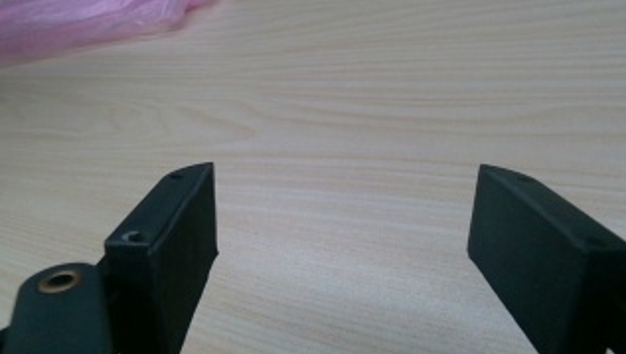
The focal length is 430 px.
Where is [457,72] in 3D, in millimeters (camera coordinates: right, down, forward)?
(74, -54, 221)

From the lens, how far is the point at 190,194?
0.083m

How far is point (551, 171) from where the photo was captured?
0.543ft

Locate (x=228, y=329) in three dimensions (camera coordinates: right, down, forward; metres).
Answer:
(-0.030, 0.053, 0.152)

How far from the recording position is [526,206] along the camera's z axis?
8.1cm

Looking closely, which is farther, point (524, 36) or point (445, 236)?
point (524, 36)

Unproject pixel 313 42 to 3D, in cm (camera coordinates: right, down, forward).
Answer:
(0.0, -8.9, 28.1)

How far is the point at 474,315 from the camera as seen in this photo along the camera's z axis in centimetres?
13.6

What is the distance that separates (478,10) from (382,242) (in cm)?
17.3

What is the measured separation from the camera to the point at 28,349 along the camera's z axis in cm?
5.1

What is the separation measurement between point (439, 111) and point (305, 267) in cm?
10.0

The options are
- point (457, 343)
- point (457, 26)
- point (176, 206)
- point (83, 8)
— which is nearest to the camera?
point (176, 206)

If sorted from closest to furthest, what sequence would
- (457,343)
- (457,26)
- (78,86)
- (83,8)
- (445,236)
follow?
(457,343) < (445,236) < (457,26) < (78,86) < (83,8)

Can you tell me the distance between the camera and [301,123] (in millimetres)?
223

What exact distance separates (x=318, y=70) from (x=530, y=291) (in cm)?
19.7

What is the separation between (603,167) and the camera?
0.161 metres

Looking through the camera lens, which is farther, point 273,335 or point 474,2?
point 474,2

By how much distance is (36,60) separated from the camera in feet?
1.282

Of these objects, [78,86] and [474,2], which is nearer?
[474,2]

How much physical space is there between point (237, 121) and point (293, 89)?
3.7 cm

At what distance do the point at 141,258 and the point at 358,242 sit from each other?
109 millimetres

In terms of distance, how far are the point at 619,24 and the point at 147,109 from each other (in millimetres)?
269

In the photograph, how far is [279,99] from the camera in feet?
0.796
